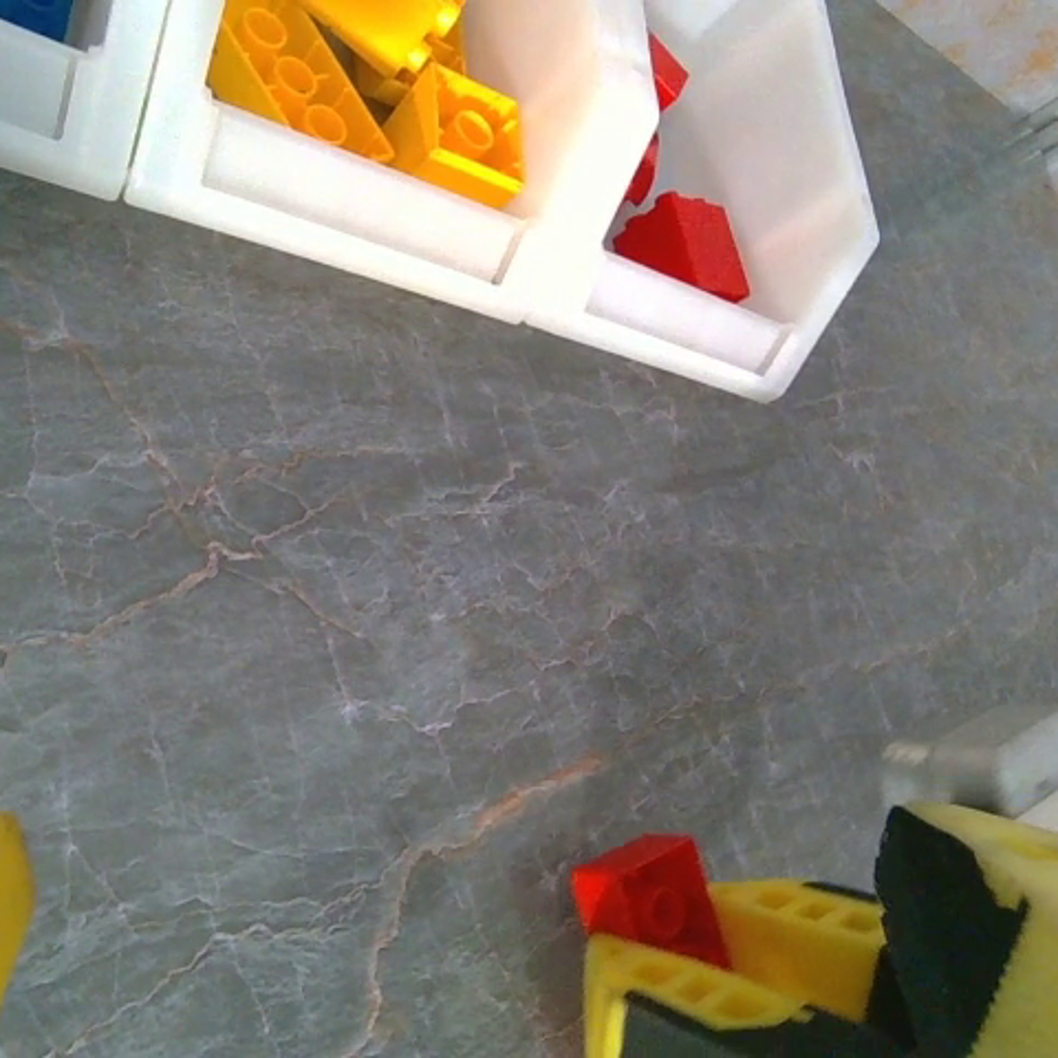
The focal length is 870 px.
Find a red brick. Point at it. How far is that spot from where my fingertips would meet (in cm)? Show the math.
Where the fingertips would meet: at (447, 851), depth ≈ 9.4 cm
Red brick: at (644, 891), depth ≈ 23.1 cm
Ahead = object depth − fingertip depth = 23.1 − 9.4 = 13.7 cm
Right of the fingertips ≈ 5.5 cm
Down from the fingertips ≈ 6.2 cm
Straight-line distance = √(ahead² + right² + down²) = √(13.7² + 5.5² + 6.2²) = 16.0 cm
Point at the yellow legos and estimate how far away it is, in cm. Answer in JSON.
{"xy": [371, 89], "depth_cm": 27.2}
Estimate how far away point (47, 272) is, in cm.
21.8
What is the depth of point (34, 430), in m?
0.205
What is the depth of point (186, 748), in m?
0.203
